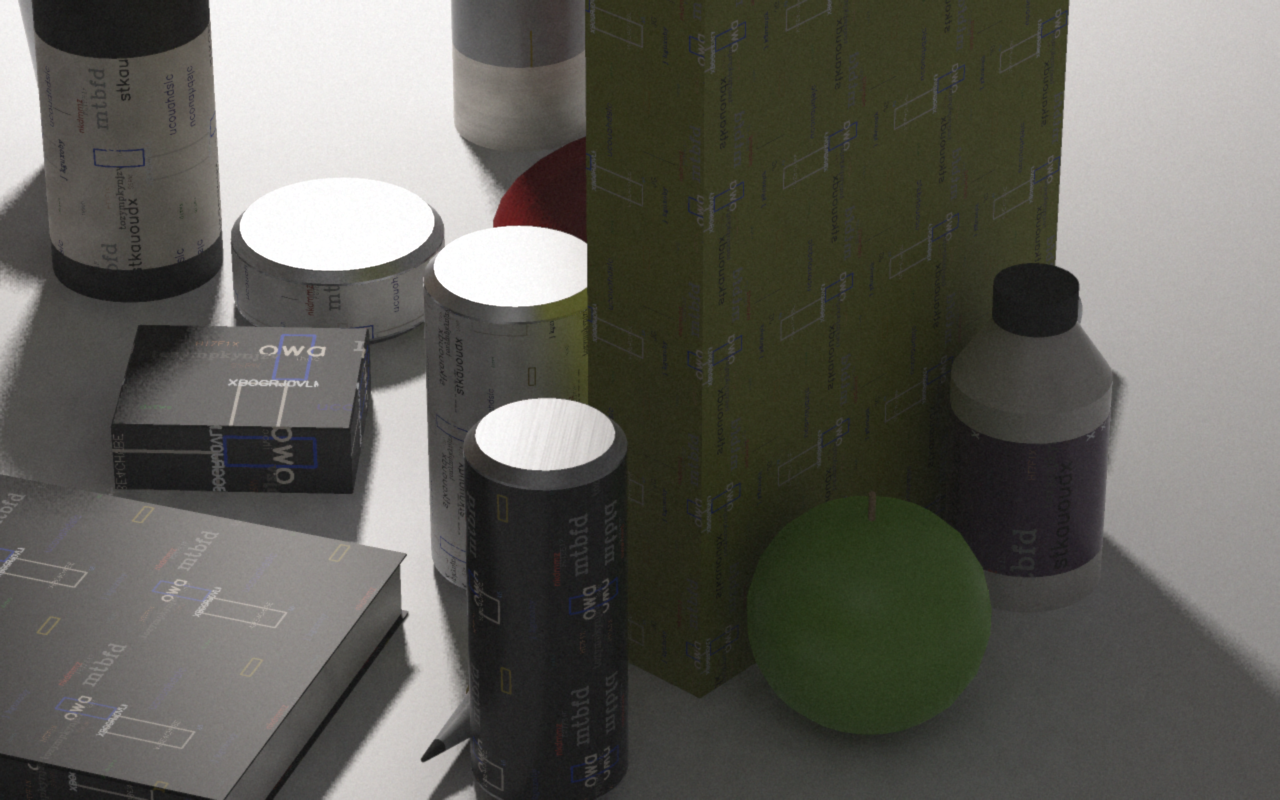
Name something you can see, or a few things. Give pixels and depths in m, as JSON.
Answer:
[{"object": "box", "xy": [242, 409], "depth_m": 1.646}, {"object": "can", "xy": [335, 257], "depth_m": 1.734}]

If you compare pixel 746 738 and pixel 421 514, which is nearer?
pixel 746 738

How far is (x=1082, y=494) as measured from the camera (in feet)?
5.124

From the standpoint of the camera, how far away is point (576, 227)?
1.809 m

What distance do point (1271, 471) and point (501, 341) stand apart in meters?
0.319

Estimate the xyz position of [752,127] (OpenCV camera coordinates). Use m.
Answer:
(0.037, -0.089, 1.439)

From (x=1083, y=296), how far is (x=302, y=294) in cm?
31.4

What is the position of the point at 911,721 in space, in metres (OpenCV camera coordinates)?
(0.092, 0.108, 1.492)

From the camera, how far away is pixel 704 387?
57.85 inches

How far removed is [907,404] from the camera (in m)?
1.567

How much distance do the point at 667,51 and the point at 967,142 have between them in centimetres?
16.1

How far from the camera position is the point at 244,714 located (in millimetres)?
1481

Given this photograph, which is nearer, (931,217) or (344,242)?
(931,217)

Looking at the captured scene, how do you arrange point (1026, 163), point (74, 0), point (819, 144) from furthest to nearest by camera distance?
point (74, 0), point (1026, 163), point (819, 144)

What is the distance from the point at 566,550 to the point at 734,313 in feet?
0.348

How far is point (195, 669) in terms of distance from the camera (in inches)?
59.21

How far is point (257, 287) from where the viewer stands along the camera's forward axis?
1739mm

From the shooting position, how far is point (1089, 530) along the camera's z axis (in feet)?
5.162
